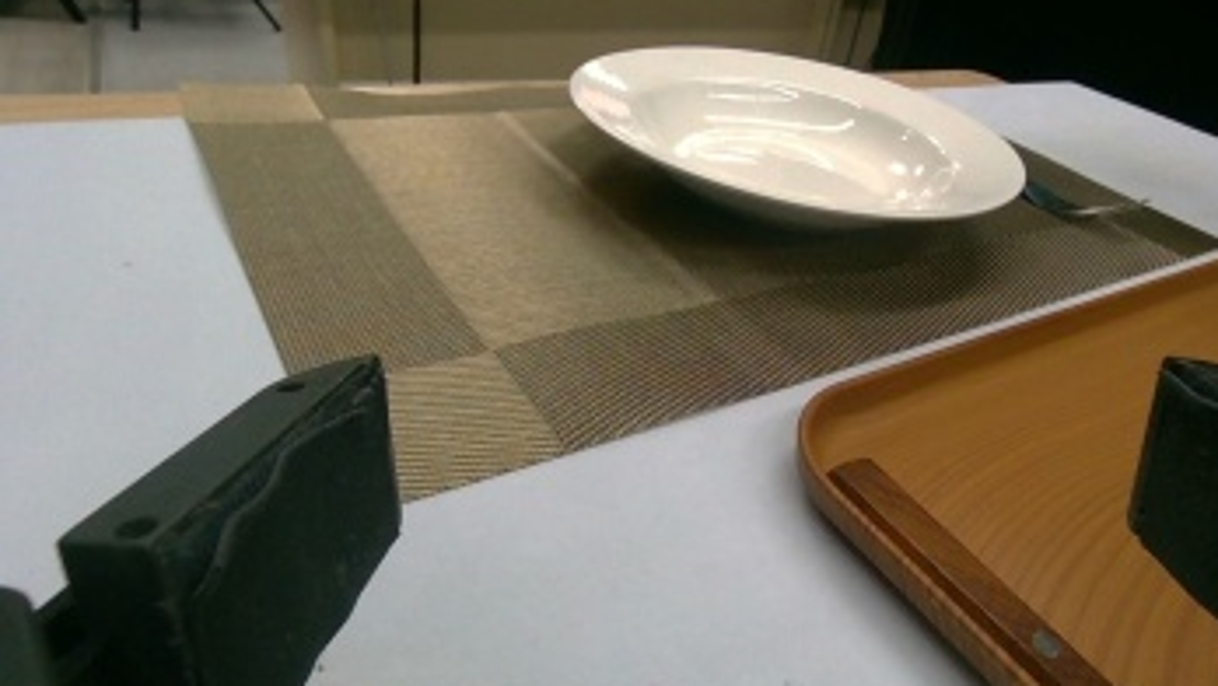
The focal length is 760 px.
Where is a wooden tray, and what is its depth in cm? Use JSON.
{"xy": [967, 449], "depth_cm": 22.5}
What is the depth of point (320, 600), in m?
0.075
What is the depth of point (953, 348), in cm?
25.1
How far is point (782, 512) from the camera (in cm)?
19.7
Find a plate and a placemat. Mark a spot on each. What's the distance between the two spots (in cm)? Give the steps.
Plate: pixel (799, 138), depth ≈ 41.2 cm
Placemat: pixel (467, 243), depth ≈ 28.7 cm
Offset across the image ≈ 16.5 cm
Depth offset = 41.2 - 28.7 = 12.5 cm
Total distance = √(offset across the image² + depth offset²) = √(16.5² + 12.5²) = 20.7 cm
